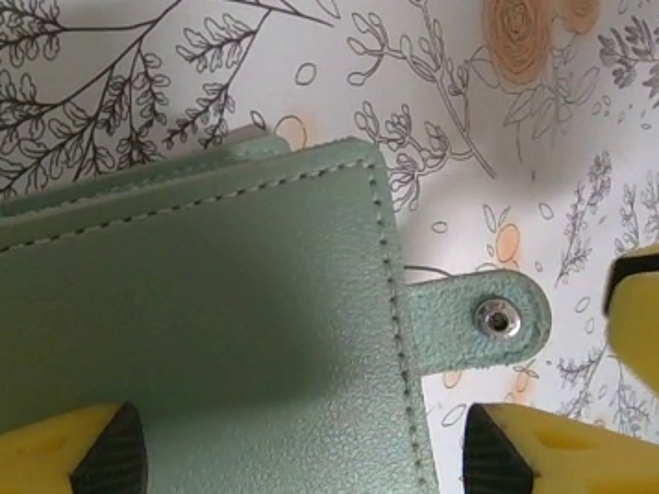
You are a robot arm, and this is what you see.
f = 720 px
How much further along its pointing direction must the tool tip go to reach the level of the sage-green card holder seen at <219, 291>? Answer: 0.9 centimeters
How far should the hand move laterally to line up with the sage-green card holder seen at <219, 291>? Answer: 1.1 centimeters to the left
